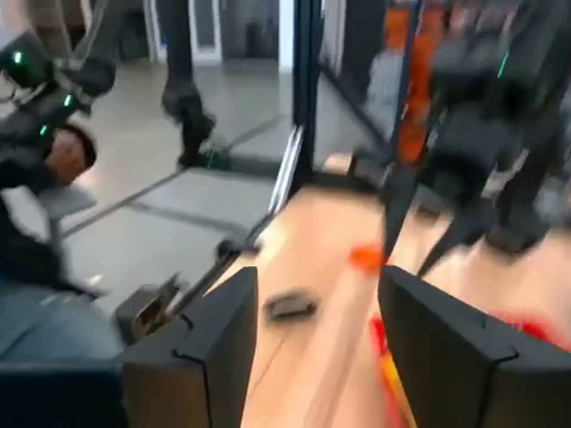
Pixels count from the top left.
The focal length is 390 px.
I'd like the distance from the camera to the point at (117, 215). 2.304 meters
I'd like the distance from the camera to the point at (107, 382). 0.034 meters
I'd like the distance from the camera to the point at (400, 63). 2.438 meters
I'd like the distance from the camera to the point at (218, 314). 0.074 meters
I'd like the distance from the camera to the point at (365, 316). 0.418 meters
I'd like the distance from the camera to the point at (355, 346). 0.382 meters
Quick one: depth of the point at (163, 312)? 0.381 meters
Straight-line distance, the point at (107, 382) to the point at (218, 314)? 0.040 meters
